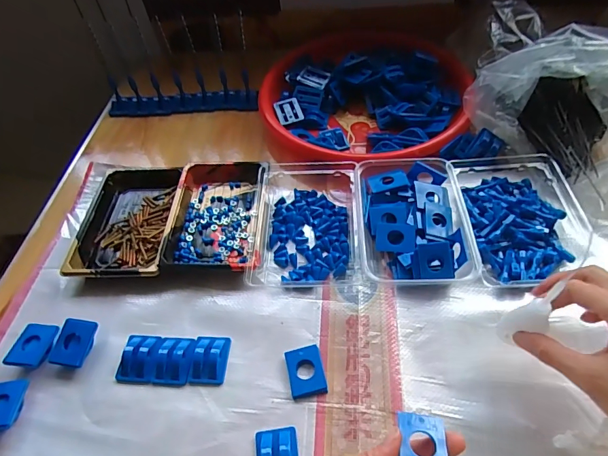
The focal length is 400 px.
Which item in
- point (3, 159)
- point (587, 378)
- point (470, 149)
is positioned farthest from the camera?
point (3, 159)

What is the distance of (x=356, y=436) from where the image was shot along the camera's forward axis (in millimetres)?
333

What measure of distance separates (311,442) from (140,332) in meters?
0.199

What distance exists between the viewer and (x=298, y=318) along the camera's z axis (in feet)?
1.330

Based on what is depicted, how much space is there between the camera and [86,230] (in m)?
0.487

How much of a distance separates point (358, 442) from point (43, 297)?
36.0cm

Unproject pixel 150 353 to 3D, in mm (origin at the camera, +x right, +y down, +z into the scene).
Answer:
(-146, 119, 383)

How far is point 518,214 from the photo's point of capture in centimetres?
44.3

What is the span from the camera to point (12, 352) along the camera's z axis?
1.281 feet

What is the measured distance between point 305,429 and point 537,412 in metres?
0.196

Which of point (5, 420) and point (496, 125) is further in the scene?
point (496, 125)

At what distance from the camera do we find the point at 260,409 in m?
0.357

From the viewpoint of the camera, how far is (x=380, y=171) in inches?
19.08

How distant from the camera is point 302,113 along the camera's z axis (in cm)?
58.9

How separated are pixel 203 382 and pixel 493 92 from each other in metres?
0.485

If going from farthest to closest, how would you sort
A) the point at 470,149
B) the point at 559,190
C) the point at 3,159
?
the point at 3,159
the point at 470,149
the point at 559,190

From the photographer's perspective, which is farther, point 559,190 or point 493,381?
point 559,190

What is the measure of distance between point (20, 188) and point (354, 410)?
3.724 feet

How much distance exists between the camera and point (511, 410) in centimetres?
33.9

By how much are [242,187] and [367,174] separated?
0.164 meters

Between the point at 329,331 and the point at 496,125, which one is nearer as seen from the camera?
the point at 329,331

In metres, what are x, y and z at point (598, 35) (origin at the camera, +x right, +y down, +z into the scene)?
(0.349, -0.228, 0.477)

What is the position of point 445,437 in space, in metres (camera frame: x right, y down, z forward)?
(0.096, 0.141, 0.272)
